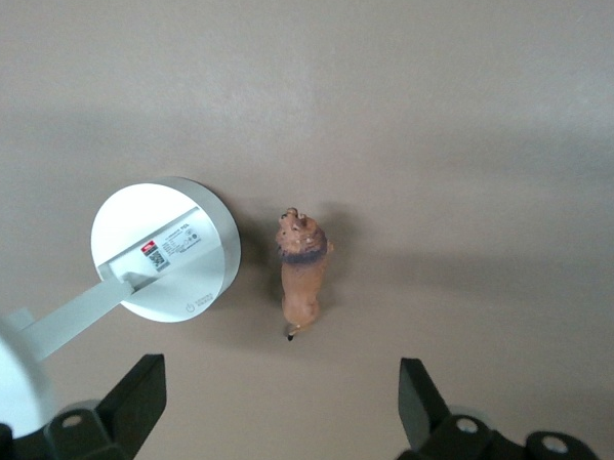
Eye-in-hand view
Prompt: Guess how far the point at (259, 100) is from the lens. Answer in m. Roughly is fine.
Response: 0.31 m

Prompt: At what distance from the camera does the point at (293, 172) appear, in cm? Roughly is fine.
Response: 31 cm

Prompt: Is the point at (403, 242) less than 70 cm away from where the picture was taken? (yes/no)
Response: yes

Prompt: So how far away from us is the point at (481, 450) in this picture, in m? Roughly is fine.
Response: 0.09 m

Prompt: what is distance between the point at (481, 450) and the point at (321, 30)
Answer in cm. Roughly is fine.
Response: 27 cm

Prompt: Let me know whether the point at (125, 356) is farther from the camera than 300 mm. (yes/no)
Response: yes

